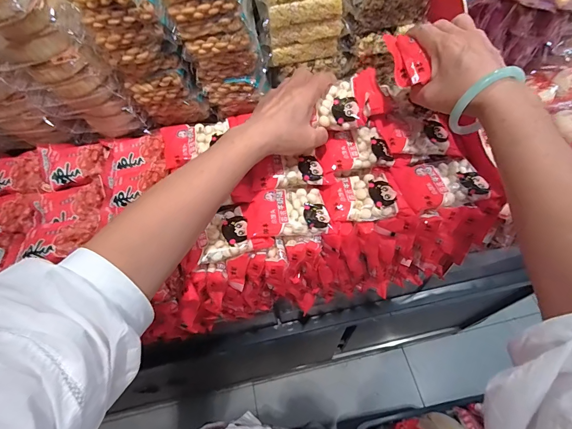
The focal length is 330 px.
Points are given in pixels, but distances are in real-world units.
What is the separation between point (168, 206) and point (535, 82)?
1.891ft

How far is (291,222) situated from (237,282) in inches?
3.97

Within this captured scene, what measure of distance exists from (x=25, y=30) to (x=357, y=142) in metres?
0.384

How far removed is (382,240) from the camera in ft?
1.427

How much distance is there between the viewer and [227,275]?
0.409 meters

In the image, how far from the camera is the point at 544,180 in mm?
270

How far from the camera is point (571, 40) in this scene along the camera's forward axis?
0.529 meters

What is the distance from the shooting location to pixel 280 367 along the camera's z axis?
1.277m

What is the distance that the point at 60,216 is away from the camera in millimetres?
435

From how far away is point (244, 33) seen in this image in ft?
1.253

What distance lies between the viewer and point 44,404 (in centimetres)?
19.6

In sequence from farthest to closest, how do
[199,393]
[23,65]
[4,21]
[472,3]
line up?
[199,393], [472,3], [23,65], [4,21]

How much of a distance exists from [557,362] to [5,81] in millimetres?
574

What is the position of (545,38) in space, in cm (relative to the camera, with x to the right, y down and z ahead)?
(37.8, -25.6, 48.2)

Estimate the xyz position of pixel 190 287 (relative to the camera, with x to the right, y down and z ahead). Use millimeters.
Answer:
(-111, 86, 392)

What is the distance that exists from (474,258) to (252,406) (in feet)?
3.253

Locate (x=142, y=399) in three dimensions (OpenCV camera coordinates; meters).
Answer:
(-0.479, 0.618, 1.117)

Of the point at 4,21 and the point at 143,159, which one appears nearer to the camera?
the point at 4,21

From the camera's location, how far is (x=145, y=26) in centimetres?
35.7

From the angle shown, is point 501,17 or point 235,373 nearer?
point 501,17

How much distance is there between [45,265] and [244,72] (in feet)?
1.039

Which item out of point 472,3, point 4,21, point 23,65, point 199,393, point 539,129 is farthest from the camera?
point 199,393

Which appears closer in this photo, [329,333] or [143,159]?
[143,159]
